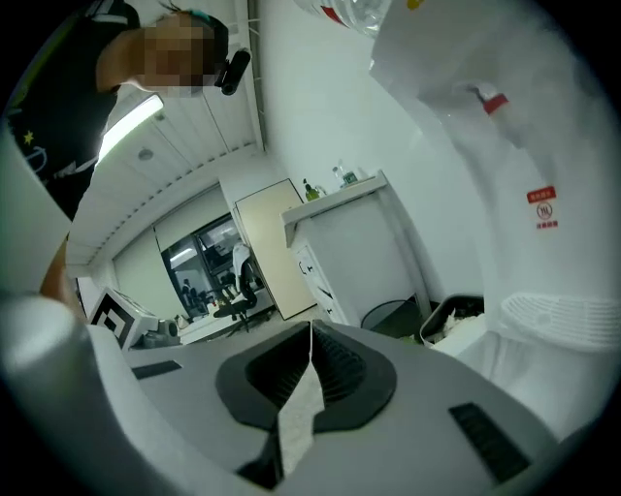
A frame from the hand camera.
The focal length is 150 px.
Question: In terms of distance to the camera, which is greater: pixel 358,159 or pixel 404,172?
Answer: pixel 358,159

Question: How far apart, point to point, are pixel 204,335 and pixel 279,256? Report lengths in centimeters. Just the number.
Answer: 199.4

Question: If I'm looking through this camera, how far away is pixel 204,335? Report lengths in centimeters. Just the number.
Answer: 194.4

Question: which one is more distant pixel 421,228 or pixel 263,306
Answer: pixel 263,306

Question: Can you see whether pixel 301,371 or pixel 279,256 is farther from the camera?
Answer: pixel 279,256

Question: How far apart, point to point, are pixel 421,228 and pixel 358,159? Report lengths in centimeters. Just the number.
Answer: 47.5

